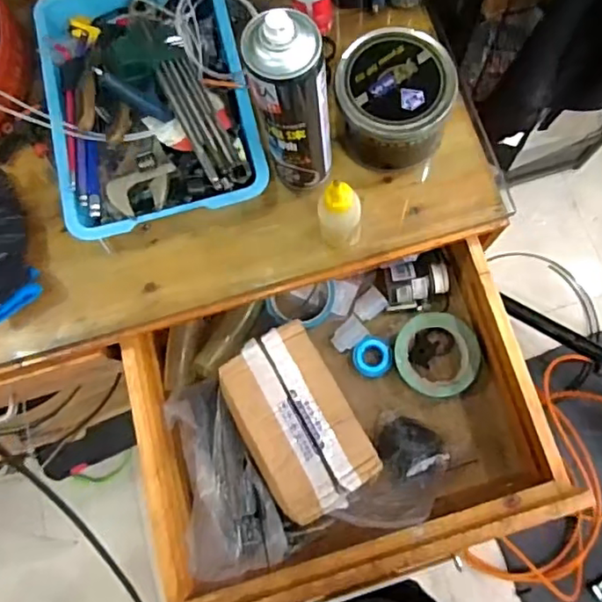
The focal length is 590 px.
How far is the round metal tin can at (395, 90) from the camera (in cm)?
65.3
